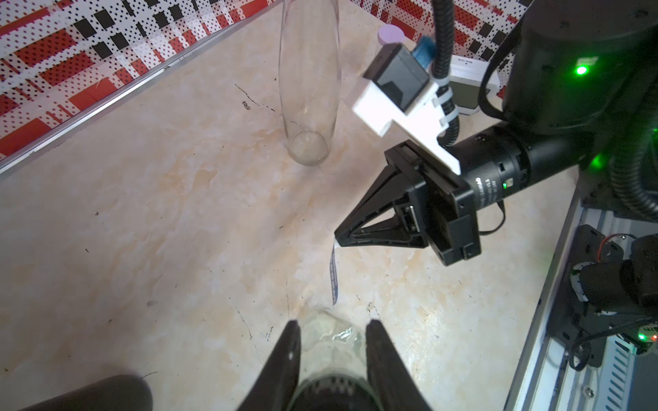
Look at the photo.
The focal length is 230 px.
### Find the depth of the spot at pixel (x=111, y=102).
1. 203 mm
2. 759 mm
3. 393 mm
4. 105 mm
3

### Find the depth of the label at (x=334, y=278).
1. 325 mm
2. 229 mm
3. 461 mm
1

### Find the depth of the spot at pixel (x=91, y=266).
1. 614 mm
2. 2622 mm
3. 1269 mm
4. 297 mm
4

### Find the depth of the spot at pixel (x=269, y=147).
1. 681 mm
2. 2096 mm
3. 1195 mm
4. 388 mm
4

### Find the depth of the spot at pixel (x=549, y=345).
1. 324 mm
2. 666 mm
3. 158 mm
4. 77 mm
1

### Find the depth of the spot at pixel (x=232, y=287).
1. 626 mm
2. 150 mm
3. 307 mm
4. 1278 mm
3

